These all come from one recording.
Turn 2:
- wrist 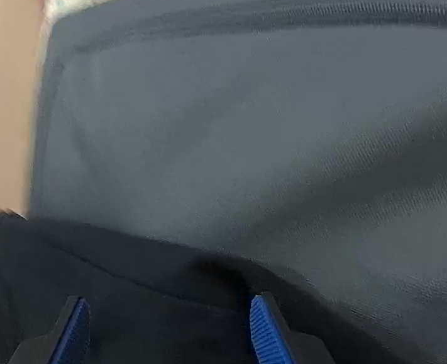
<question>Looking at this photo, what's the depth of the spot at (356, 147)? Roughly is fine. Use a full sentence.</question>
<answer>The distance from the camera to the spot at (356, 147) is 14 cm.</answer>
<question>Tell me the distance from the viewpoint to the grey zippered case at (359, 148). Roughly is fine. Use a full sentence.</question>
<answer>The grey zippered case at (359, 148) sits 14 cm from the camera.</answer>
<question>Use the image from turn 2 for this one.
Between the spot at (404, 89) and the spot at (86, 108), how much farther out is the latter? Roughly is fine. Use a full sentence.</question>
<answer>The camera's distance to the spot at (86, 108) is greater than its distance to the spot at (404, 89) by 17 cm.</answer>
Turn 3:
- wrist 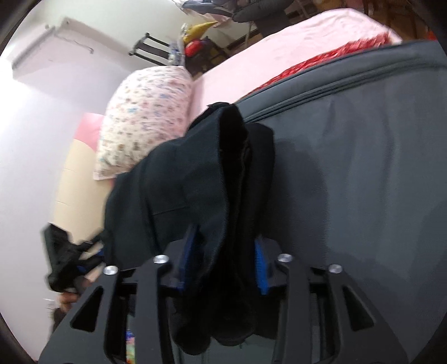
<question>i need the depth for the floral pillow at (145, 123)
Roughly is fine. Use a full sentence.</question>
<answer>The depth of the floral pillow at (145, 123) is 66 cm.</answer>
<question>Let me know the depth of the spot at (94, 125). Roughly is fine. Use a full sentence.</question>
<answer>Judging by eye, the spot at (94, 125) is 112 cm from the camera.</answer>
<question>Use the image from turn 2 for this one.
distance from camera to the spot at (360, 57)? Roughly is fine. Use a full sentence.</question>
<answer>Relative to the camera, the spot at (360, 57) sits at a depth of 14 cm.</answer>
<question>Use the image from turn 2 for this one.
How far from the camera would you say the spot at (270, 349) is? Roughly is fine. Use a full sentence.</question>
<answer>The picture puts the spot at (270, 349) at a depth of 10 cm.</answer>
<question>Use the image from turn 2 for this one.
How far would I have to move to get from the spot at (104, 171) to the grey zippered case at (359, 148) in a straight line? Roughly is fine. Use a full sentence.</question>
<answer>The distance of the spot at (104, 171) from the grey zippered case at (359, 148) is about 19 cm.</answer>
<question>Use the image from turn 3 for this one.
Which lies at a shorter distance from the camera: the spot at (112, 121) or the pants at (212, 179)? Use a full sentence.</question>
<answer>Comparing the spot at (112, 121) with the pants at (212, 179), the nearer to the camera is the pants at (212, 179).</answer>
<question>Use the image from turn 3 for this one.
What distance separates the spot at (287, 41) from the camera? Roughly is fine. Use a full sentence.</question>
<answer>The spot at (287, 41) lies at roughly 54 cm from the camera.</answer>
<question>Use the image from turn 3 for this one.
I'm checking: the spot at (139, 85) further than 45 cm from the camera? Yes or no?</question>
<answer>yes</answer>
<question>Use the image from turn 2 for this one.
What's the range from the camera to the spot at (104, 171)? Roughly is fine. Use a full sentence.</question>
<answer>Along the camera's viewing axis, the spot at (104, 171) is 27 cm out.</answer>
